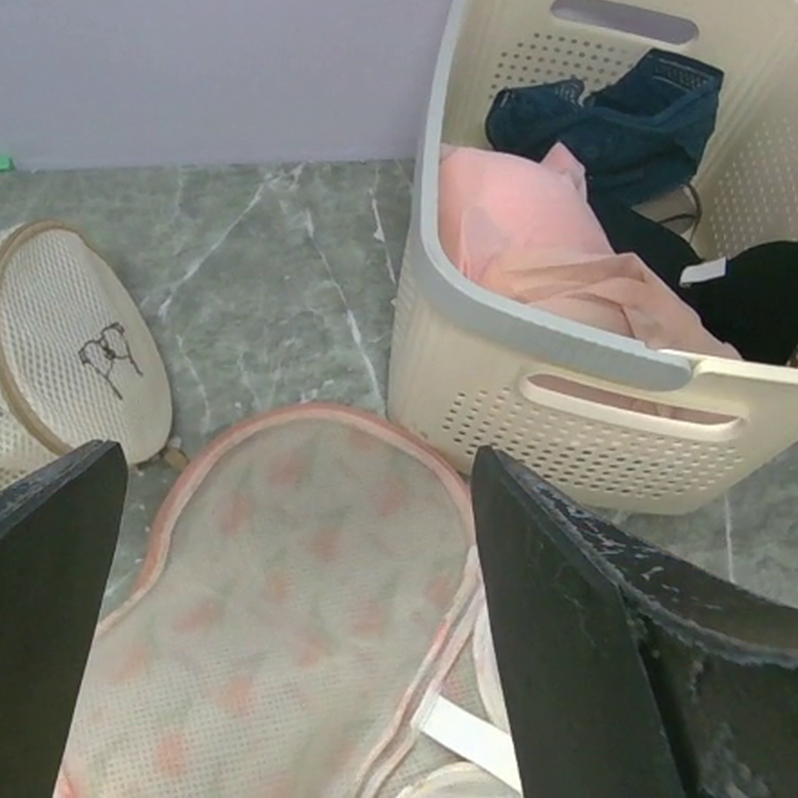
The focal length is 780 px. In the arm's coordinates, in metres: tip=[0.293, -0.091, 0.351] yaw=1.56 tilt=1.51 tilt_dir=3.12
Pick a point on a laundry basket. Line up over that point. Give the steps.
Laundry basket: pixel (493, 362)
Spot straight below the gripper: (255, 751)
Offset right in the picture ≈ 0.111 m
Offset up in the picture ≈ 0.169 m
Picture right, in the arm's axes = (cos(yaw), sin(yaw)) = (cos(1.56), sin(1.56)) = (0.011, 1.000)
Picture up, in the arm's axes = (-sin(yaw), cos(yaw)) = (-1.000, 0.011)
Move = offset right × picture right + offset up × picture up = 0.111 × (0.011, 1.000) + 0.169 × (-1.000, 0.011) = (-0.168, 0.113) m
Target = tip + move = (0.293, -0.091) + (-0.168, 0.113) = (0.125, 0.022) m
Length of the move = √((-0.168)² + 0.113²) = 0.202 m
Lined up before moving (within 0.02 m)? 0.202 ≥ 0.02, so no
